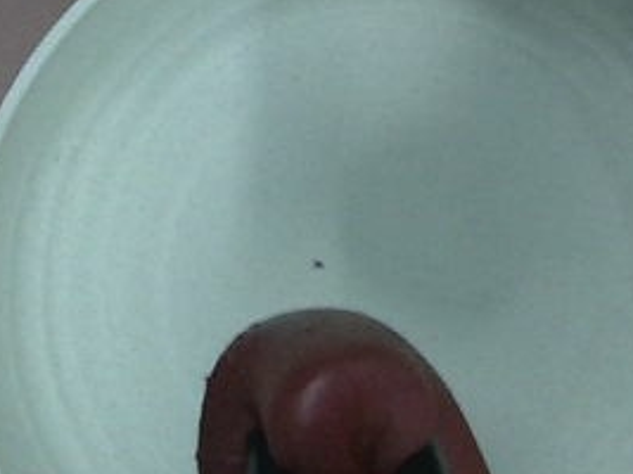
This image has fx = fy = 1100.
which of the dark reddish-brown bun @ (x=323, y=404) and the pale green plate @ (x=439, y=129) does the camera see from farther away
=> the pale green plate
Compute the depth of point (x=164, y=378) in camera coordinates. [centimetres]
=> I'd say 27.4 cm.
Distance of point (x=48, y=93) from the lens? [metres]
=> It's about 0.246 m away.
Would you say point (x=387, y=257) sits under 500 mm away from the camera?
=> yep
